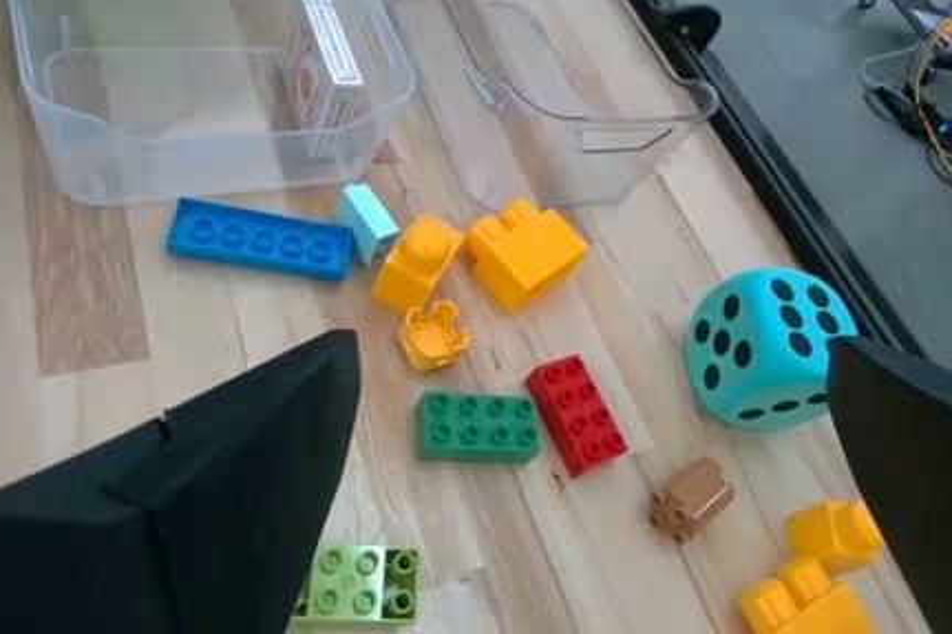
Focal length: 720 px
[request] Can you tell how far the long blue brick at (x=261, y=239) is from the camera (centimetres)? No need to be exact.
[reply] I'd say 41 centimetres.
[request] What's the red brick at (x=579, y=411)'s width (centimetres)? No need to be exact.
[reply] Probably around 4 centimetres.
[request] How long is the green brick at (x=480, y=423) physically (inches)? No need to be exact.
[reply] 3 inches, roughly.
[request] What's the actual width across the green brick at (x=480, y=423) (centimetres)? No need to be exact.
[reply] Maybe 4 centimetres.
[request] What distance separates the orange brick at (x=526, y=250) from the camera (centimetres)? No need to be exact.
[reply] Around 46 centimetres.
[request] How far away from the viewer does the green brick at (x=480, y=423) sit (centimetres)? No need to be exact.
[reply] Somewhere near 39 centimetres.
